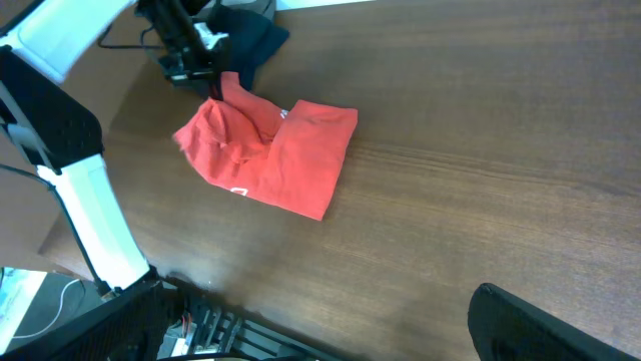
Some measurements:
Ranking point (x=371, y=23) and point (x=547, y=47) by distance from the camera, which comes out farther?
Point (x=371, y=23).
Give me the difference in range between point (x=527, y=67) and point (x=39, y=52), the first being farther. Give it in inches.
8.3 in.
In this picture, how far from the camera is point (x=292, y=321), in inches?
20.9 in.
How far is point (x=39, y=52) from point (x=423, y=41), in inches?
24.6 in.
